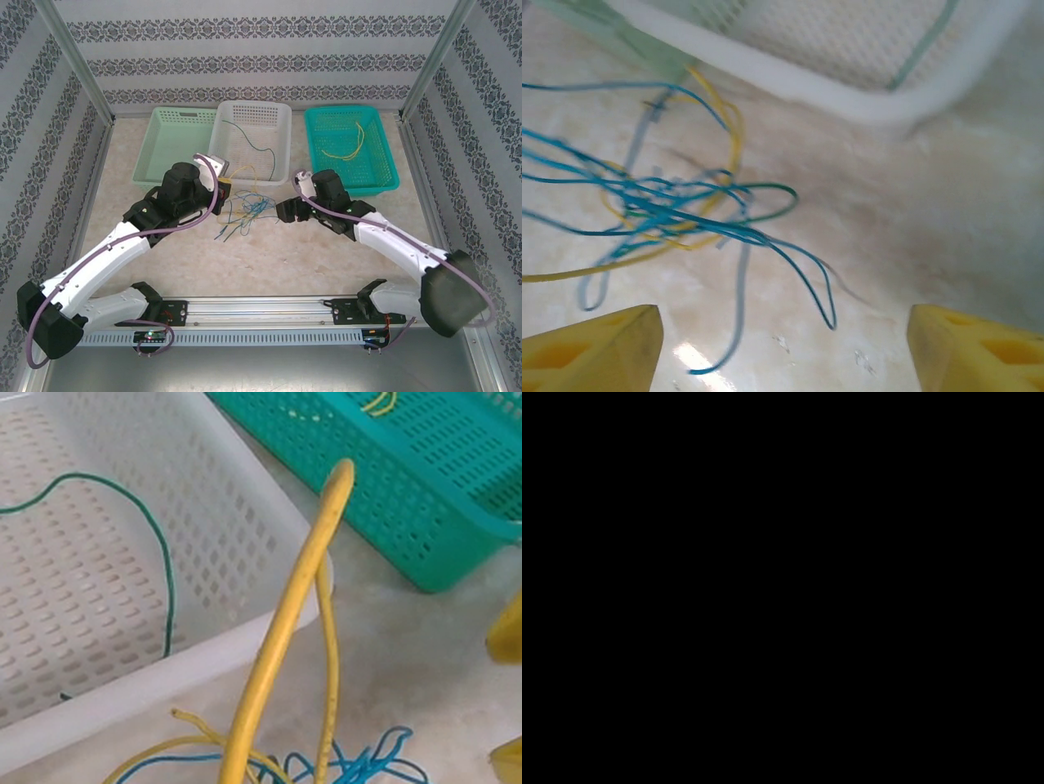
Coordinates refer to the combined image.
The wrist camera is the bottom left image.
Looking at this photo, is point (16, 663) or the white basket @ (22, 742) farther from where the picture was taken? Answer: point (16, 663)
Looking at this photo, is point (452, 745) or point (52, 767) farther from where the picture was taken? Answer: point (452, 745)
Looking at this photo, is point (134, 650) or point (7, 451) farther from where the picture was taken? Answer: point (7, 451)
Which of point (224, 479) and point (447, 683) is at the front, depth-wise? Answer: point (224, 479)
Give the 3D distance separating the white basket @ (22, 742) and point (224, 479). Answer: 179 mm
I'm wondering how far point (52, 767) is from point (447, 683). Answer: 242 mm
